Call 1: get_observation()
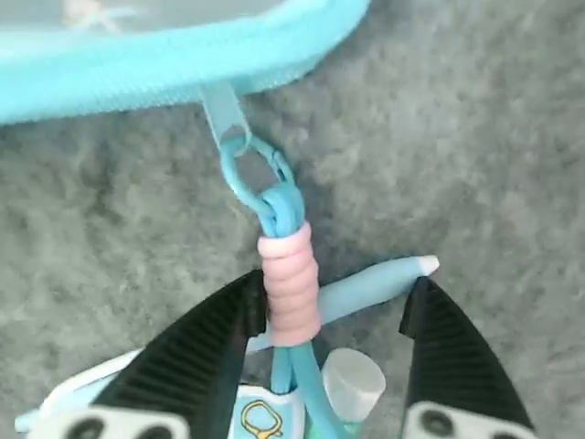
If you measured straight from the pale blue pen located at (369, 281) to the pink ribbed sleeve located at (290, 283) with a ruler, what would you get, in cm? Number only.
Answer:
2.8
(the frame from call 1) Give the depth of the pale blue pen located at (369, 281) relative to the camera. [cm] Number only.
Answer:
12.6
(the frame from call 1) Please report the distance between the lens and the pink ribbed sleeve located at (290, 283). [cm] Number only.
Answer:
11.2
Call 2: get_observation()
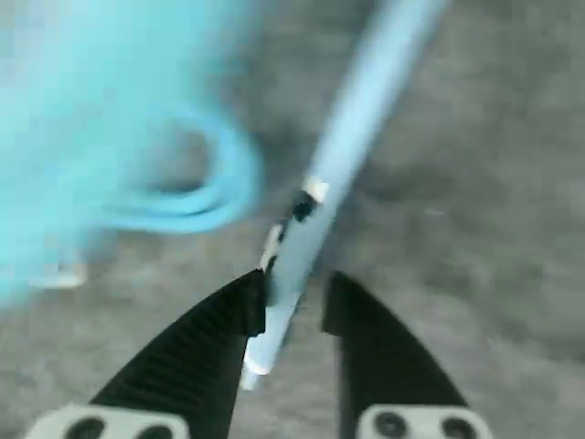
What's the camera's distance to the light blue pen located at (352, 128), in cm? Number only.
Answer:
11.0
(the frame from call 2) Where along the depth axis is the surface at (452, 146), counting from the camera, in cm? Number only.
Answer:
11.4
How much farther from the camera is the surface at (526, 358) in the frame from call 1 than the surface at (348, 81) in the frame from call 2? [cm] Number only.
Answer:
3.6
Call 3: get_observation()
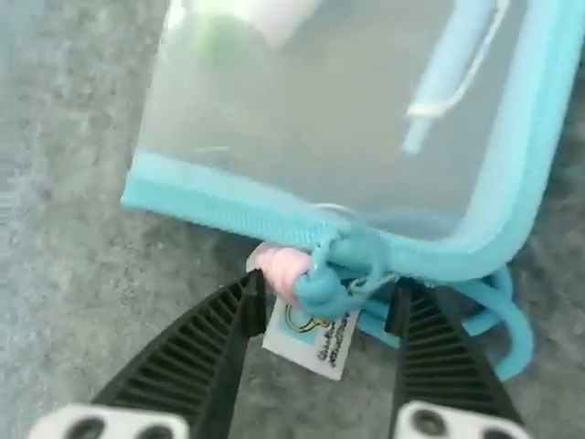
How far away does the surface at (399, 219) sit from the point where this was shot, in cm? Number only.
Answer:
14.1
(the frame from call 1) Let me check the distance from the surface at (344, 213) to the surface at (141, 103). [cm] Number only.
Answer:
6.3
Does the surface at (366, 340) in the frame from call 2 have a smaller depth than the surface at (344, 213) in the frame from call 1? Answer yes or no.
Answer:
Yes
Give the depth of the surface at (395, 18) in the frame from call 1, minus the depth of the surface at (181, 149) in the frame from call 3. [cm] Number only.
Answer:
-6.2
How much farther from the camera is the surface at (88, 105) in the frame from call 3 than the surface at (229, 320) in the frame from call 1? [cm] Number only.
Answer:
7.6
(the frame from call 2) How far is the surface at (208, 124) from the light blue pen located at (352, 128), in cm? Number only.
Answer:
3.7
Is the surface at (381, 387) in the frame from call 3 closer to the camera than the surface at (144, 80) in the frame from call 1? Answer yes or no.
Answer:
No
